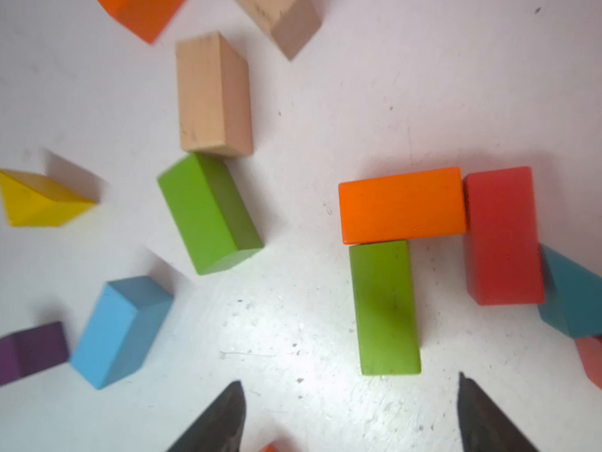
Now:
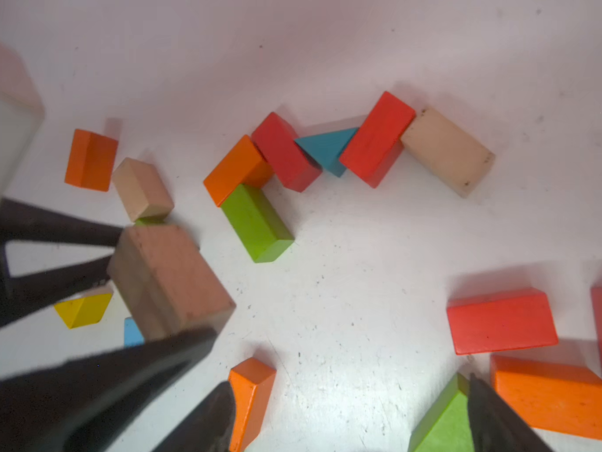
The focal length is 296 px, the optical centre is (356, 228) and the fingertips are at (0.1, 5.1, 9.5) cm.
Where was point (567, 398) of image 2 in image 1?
out of view
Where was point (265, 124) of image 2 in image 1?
[506, 177]
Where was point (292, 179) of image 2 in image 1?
[493, 290]
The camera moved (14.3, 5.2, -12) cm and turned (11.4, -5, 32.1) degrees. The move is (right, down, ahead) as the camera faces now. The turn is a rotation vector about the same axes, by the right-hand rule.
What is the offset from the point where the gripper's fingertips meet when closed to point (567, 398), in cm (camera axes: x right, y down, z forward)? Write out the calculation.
Match in image 1: out of view, so can't triangulate
Depth by eye ≈ 17.4 cm
Right of the camera ≈ 12.5 cm
Down from the camera ≈ 9.3 cm
From the fingertips = (right, down, depth) - fingertips = (12.5, 9.3, 17.4) - (0.1, 5.1, 9.5) = (12.4, 4.2, 7.9) cm
If I closed now, would that point be between the fingertips? no
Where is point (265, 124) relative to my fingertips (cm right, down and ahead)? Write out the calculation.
Match in image 1: (506, 177)
Lens distortion: small
Without the rotation = (506, 177) rotated by (-11.4, 5, -32.1) degrees = (497, 154)
Parallax in x = 497 - 265 = 232 px
Pixels from centre = 497 - 356 = 141 px
Depth = (focal length * move right - pixels from centre * move ahead) / parallax = (296 * 14.3 - 141 * (-12)) / 232 = (4232.8 - (-1692)) / 232 = 5924.8 / 232 = 25.5 cm
Right of the camera ≈ -7.8 cm
Down from the camera ≈ -8.4 cm
From the fingertips = (right, down, depth) - fingertips = (-7.8, -8.4, 25.5) - (0.1, 5.1, 9.5) = (-7.9, -13.5, 16.0) cm
If I closed now, would that point be between the fingertips? no
